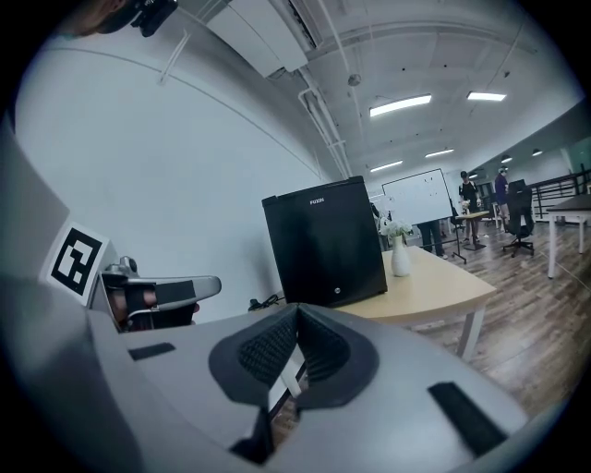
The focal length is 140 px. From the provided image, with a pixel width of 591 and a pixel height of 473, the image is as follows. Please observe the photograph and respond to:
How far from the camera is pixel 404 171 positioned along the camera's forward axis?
407.9cm

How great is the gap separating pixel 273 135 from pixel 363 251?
1539 mm

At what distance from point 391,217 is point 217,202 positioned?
283.9cm

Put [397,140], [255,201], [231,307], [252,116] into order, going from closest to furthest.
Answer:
[231,307]
[255,201]
[252,116]
[397,140]

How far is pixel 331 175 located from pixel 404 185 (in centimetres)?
239.4

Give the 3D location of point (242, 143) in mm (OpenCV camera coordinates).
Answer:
(-414, -690, 891)

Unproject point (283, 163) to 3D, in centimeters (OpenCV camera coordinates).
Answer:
(-15.2, -78.5, 141.8)

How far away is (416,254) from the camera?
2.839 feet

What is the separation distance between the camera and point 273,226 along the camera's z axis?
1.734ft

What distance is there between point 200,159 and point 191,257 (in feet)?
1.647

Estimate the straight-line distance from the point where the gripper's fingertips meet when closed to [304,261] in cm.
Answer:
41.6

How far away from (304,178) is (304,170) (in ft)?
0.642

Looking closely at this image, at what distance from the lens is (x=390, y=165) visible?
4.274m

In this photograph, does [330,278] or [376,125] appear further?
[376,125]

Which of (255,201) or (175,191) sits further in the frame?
(255,201)

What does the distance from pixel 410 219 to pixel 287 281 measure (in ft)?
9.063

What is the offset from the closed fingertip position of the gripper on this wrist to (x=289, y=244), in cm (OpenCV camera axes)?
(-2.5, -2.1, 41.7)

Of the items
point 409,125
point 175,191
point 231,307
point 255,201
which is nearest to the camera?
point 175,191

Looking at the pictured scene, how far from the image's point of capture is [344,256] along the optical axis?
0.506 meters

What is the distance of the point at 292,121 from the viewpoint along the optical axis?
215.2 centimetres

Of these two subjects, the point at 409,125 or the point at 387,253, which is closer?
the point at 387,253

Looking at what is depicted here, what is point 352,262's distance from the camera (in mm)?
504

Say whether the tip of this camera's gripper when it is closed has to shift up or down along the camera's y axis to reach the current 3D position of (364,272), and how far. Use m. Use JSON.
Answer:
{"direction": "down", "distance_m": 0.091}

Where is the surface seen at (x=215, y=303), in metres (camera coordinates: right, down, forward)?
(-0.359, 0.296, 0.524)

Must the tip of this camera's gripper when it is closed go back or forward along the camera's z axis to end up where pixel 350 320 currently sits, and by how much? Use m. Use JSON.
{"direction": "back", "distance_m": 0.028}

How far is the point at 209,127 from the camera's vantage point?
0.643 meters

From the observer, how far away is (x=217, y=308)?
1.720 feet
